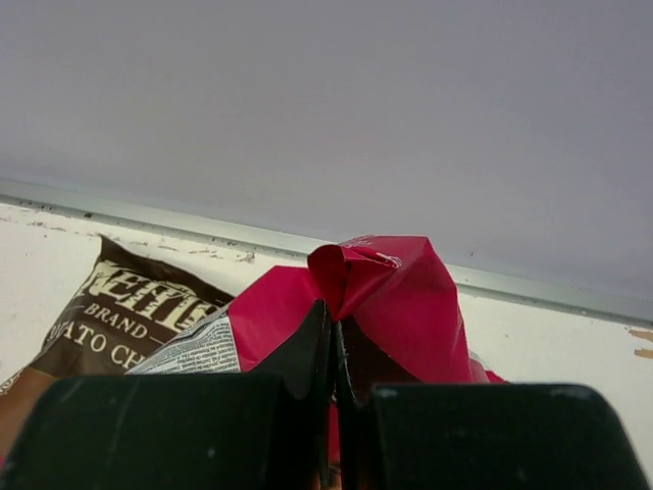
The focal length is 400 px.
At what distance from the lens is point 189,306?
13.11 inches

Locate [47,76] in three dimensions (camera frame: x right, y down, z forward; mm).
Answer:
(-227, -139, 314)

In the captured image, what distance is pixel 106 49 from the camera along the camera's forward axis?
28.0cm

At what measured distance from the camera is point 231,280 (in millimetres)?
401

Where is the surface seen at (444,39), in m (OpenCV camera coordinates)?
(0.063, -0.122, 0.228)

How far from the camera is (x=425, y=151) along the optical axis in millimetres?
302

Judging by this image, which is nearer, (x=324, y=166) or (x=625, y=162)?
(x=625, y=162)

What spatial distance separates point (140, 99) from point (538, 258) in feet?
1.249

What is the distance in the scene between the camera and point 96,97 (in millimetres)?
323

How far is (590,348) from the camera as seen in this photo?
382 mm

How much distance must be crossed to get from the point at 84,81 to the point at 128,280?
16.3 centimetres

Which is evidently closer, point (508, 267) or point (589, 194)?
point (589, 194)

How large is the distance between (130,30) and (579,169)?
0.325 meters

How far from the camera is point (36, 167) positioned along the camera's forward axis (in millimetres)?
429

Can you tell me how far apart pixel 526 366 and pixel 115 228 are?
1.435 ft

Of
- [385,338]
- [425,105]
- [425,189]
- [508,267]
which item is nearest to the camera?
[385,338]

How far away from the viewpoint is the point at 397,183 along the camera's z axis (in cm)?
33.7

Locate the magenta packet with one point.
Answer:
[394, 290]
